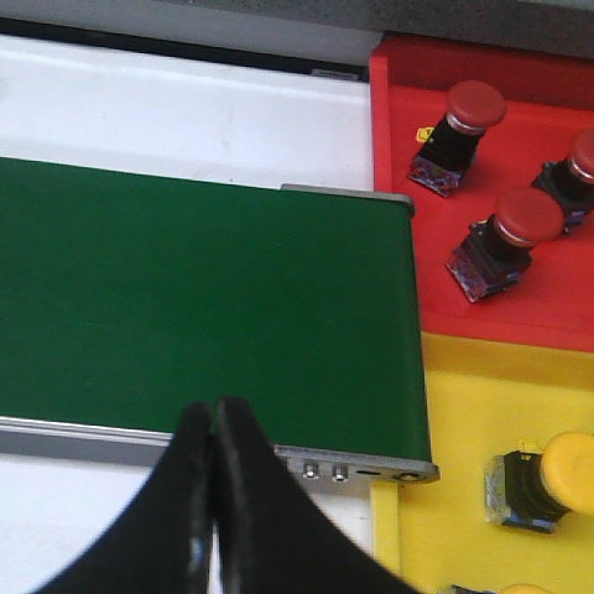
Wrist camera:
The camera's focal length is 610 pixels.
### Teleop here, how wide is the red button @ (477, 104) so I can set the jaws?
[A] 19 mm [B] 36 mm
B

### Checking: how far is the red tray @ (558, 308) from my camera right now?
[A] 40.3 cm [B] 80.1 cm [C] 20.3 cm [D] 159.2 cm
A

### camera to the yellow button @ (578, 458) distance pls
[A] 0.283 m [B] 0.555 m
A

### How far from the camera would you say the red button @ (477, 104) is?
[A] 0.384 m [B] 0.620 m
A

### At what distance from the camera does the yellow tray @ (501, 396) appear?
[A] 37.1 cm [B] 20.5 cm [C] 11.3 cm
A

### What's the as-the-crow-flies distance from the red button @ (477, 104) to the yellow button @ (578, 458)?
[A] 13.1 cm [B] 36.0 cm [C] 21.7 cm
C

